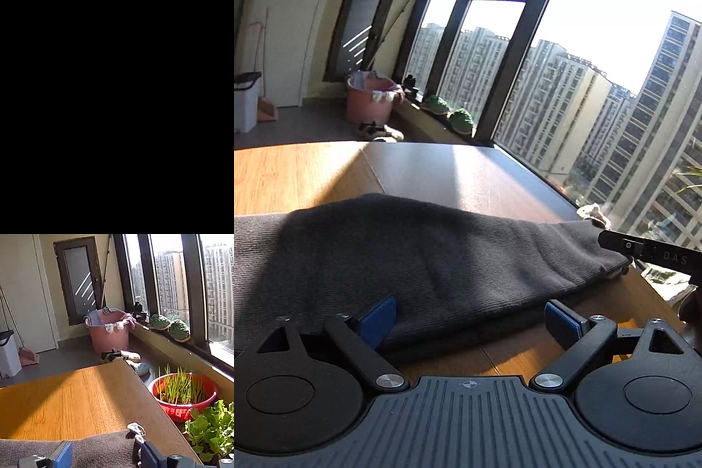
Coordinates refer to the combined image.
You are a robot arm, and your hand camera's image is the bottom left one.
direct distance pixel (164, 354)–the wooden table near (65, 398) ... 4.8 feet
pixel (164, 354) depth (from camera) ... 5.8 feet
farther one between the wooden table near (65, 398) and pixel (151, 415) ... the wooden table near (65, 398)
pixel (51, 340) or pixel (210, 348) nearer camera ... pixel (210, 348)
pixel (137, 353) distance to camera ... 6.2 feet
